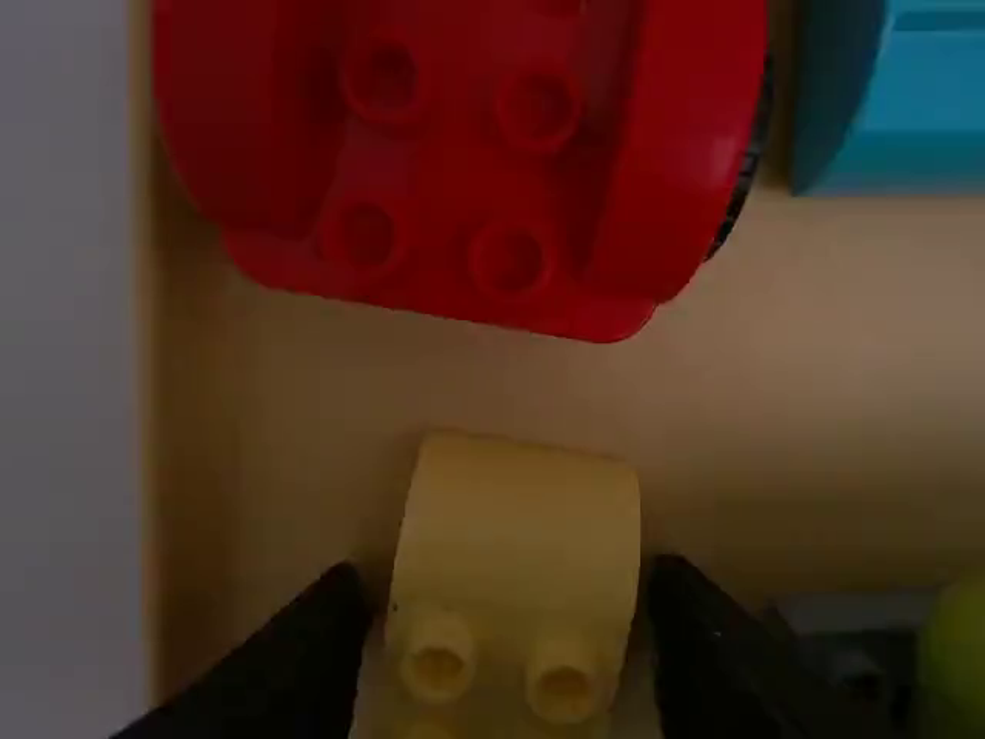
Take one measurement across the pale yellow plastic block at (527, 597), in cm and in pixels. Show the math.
True size: about 3.2 cm
Opposite edges: (393, 581), (633, 611)
Apparent size = sqrt((633 - 393)^2 + (611 - 581)^2) = 242 px
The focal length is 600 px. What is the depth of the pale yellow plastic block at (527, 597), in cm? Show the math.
Distance = focal length * true size / apparent size = 600 * 3.2 / 242 = 7.9 cm
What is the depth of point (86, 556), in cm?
10.3
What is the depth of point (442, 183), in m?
0.063
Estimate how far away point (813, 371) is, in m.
0.089
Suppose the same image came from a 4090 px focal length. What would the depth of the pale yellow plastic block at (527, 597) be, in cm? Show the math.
Distance = focal length * true size / apparent size = 4090 * 3.2 / 242 = 54.1 cm
